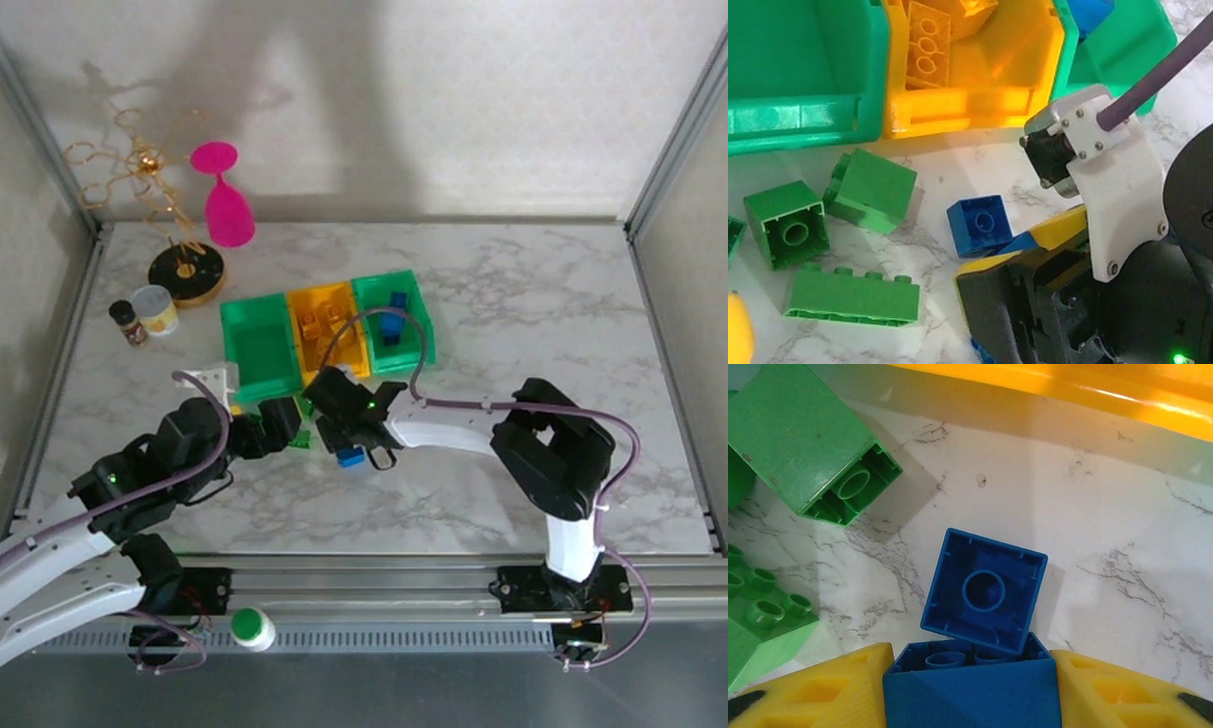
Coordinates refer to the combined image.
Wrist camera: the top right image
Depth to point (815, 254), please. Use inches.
10.2 in
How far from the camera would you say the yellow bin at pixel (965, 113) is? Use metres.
0.304 m
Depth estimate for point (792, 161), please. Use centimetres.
28.2 cm
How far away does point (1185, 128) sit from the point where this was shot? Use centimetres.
47.1 cm
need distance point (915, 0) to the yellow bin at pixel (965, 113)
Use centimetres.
10.8 cm
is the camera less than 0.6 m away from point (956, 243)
Yes
